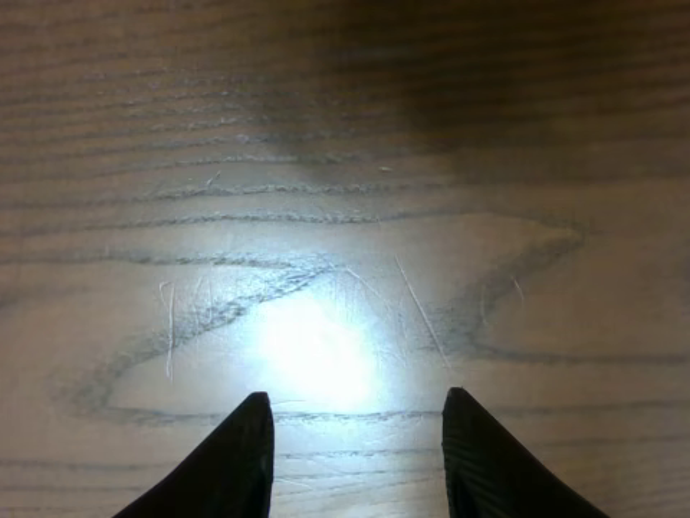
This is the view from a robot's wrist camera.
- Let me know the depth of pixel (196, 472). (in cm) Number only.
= 6.5
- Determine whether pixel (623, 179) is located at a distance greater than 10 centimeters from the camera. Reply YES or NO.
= YES
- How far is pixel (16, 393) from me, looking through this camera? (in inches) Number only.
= 6.9
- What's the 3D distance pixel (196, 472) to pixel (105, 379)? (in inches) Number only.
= 5.1
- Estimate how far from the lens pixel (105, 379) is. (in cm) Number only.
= 17.3
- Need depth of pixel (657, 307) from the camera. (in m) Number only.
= 0.161
